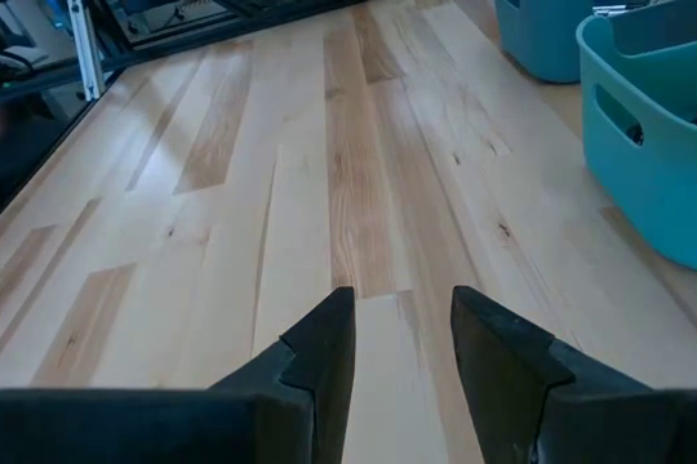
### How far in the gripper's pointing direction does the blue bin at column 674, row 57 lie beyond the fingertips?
0.17 m

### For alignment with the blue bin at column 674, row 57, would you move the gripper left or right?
Right

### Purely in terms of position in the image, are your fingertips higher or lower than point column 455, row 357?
Higher

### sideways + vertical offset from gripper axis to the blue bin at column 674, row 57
Right by 0.17 m / up by 0.07 m

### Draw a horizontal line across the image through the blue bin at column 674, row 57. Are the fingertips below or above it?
Below

